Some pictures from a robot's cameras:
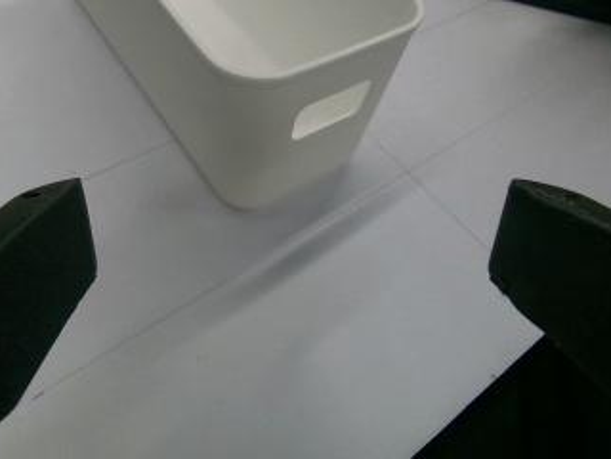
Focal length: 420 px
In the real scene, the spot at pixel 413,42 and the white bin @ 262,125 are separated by 21.2 cm, point to point.
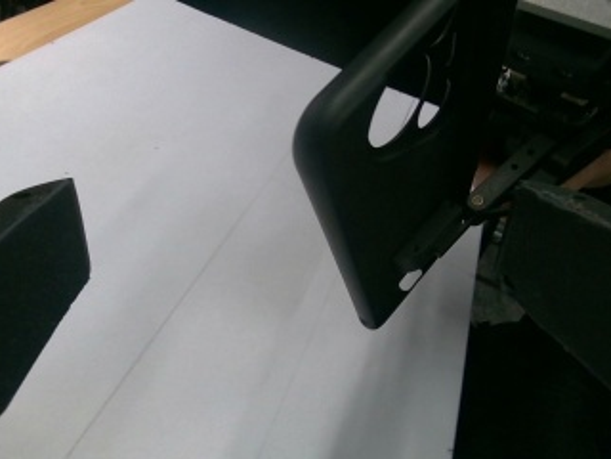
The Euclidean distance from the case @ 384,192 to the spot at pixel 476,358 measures 23.9 cm.
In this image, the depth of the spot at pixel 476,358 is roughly 33.9 cm.
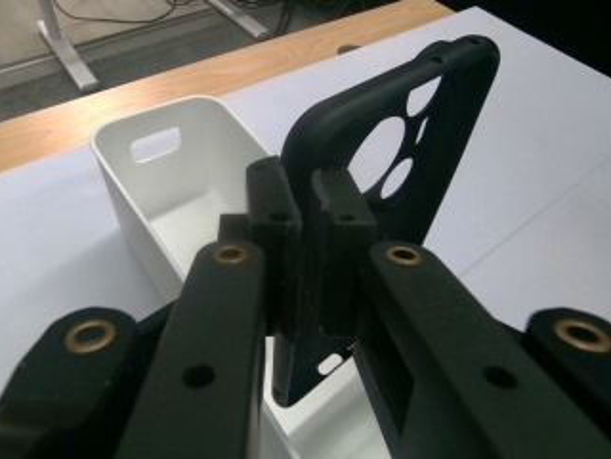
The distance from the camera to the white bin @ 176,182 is 33.1 cm.
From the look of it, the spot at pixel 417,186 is 17.7 cm from the camera.
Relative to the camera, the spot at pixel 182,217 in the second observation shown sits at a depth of 33.1 cm.
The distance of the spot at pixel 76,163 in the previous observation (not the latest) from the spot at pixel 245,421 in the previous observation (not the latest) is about 25.2 cm.
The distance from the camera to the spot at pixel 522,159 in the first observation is 27.3 cm.
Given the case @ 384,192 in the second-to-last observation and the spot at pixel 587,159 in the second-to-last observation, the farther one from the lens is the spot at pixel 587,159 in the second-to-last observation.
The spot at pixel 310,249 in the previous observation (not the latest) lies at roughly 34.6 cm from the camera.
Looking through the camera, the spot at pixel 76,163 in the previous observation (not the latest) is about 33.7 cm away.
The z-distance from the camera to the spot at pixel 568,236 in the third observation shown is 40.4 cm.
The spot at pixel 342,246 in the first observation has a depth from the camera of 22.0 cm.
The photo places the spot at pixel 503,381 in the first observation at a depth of 19.7 cm.
